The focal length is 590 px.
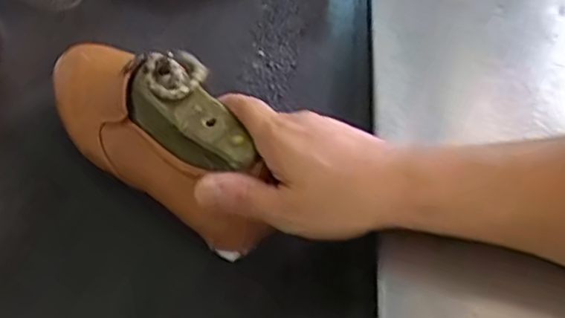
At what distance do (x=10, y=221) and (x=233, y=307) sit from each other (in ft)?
0.62

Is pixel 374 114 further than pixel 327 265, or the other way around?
pixel 374 114

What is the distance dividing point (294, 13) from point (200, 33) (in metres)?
0.10

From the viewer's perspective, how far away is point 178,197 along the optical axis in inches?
15.86

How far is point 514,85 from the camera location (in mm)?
455

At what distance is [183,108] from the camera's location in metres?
0.39

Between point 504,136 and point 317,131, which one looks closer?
point 317,131

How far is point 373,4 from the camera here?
574mm

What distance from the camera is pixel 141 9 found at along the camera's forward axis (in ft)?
2.17

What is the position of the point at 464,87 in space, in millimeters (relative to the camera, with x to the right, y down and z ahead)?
(137, -54, 442)

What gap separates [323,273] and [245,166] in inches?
3.63

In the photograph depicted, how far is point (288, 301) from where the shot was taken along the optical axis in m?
0.38

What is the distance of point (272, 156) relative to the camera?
1.162 ft

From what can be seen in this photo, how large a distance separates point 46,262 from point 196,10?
33.0 centimetres

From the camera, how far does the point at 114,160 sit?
1.437 ft

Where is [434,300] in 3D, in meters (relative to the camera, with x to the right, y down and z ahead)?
(0.084, 0.078, 0.324)

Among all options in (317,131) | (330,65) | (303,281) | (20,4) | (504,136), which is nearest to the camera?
(317,131)

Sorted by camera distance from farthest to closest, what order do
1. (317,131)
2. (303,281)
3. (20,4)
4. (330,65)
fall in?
(20,4)
(330,65)
(303,281)
(317,131)

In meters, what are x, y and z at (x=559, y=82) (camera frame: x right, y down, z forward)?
(0.213, -0.059, 0.453)

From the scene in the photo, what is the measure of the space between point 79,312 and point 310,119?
0.623ft

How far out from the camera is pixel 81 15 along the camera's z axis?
2.174ft
